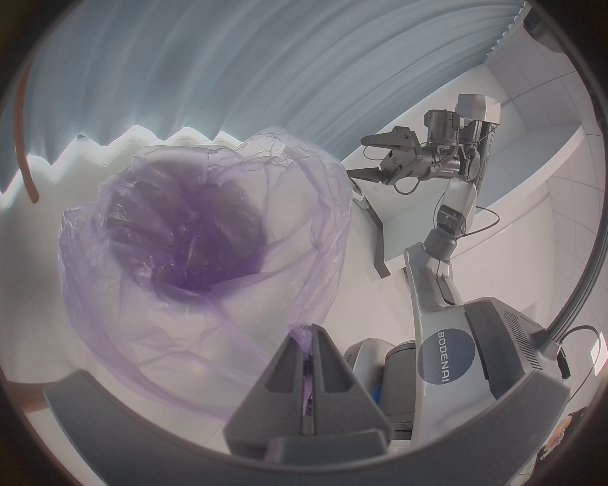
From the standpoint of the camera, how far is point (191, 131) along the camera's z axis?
497 mm

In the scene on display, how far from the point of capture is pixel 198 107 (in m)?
0.425

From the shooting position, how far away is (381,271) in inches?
49.12

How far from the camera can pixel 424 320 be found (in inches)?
8.13

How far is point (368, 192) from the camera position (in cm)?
207.7

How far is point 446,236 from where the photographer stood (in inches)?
13.09

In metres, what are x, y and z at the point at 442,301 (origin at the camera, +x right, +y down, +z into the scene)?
(0.257, 0.107, 0.239)

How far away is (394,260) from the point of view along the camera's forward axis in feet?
3.944

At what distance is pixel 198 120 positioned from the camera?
1.558ft

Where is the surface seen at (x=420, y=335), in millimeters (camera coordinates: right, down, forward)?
(170, 135, 190)

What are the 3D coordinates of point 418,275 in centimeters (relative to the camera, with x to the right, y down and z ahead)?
(25.8, 7.2, 32.1)

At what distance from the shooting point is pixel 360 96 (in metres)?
0.836
